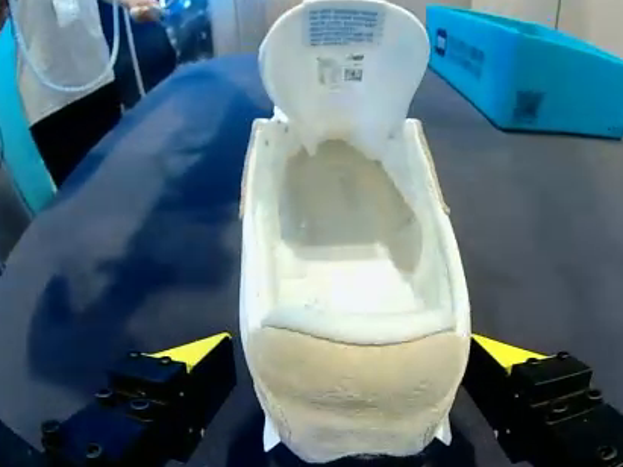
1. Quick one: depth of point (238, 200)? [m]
Depth: 0.291 m.
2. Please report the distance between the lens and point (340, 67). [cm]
12.7 cm from the camera.
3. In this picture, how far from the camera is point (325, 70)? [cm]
Approximately 12.8 cm.
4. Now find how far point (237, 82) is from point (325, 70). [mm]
Best guess: 535 mm.
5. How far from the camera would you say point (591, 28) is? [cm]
Depth: 112.5 cm.
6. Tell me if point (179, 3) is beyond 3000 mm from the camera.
Nope.
